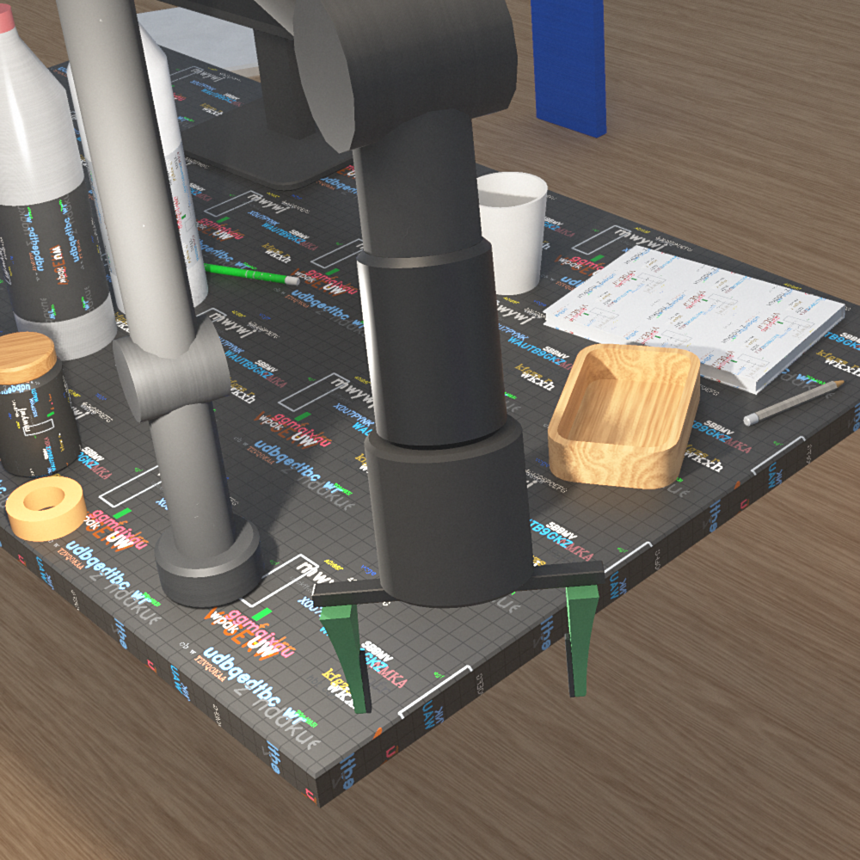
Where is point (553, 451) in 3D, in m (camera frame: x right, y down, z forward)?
(0.095, 0.016, 1.247)

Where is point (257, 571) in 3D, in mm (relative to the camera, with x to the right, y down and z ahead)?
(-124, 101, 1168)

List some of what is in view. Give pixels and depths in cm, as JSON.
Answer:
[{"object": "jar", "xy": [34, 408], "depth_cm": 127.6}, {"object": "book", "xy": [697, 316], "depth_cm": 141.7}]

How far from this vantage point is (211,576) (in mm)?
1140

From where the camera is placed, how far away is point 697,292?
1.45m

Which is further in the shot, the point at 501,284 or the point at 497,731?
the point at 497,731

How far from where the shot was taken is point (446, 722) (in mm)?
2269

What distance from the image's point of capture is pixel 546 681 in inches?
91.40

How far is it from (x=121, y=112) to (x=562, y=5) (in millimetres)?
2943

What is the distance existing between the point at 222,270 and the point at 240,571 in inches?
19.89

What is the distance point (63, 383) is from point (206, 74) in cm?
85.3

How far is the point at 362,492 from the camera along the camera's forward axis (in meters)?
1.26

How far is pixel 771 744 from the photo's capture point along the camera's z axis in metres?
2.18

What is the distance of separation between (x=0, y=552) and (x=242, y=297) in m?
1.31

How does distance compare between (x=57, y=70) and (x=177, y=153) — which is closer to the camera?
(x=177, y=153)

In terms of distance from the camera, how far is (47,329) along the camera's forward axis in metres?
1.45

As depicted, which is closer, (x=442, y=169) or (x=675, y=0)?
(x=442, y=169)

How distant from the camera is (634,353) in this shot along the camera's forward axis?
1.34 m
